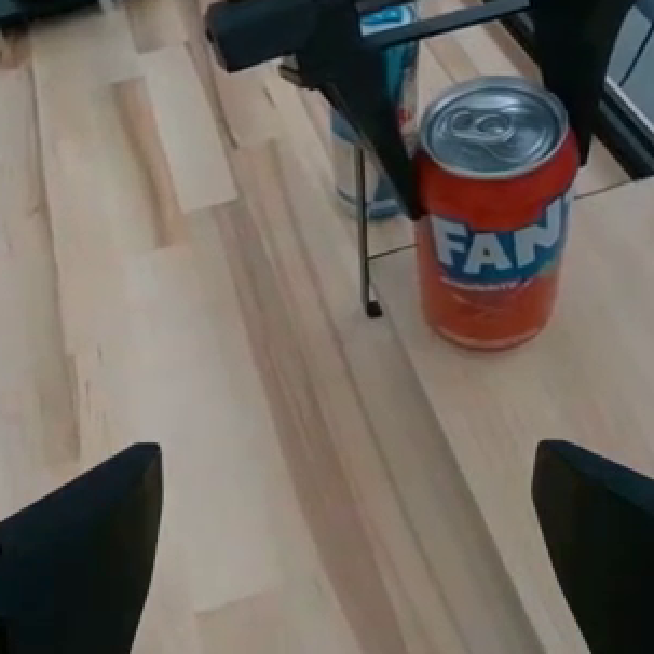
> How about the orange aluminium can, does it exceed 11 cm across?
no
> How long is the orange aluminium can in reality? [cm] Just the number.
12.2
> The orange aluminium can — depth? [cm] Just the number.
25.8
